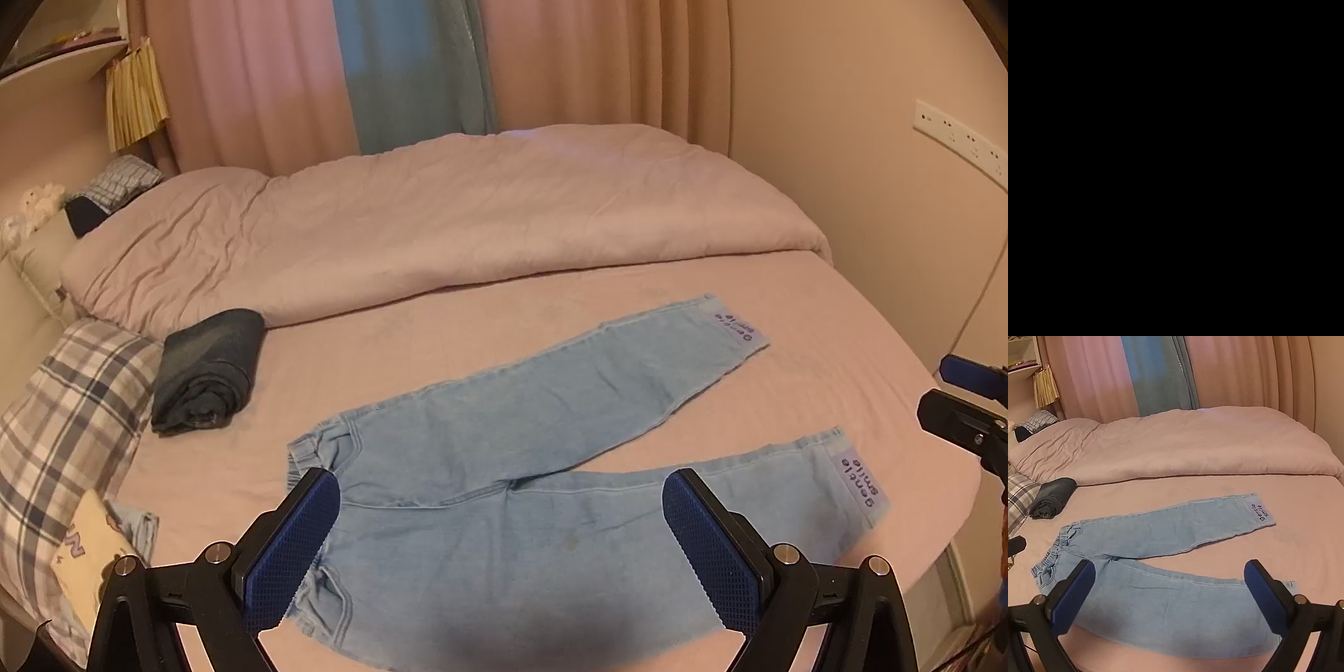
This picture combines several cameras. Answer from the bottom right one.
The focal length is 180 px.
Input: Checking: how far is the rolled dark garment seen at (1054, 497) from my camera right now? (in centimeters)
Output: 65.2 centimeters
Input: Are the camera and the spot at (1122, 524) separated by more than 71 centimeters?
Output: no
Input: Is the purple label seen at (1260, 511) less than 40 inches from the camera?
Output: yes
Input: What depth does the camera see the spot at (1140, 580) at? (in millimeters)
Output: 385 millimeters
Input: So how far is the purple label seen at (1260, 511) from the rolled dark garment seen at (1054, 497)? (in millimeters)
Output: 787 millimeters
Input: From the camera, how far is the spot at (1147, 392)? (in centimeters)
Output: 117.1 centimeters
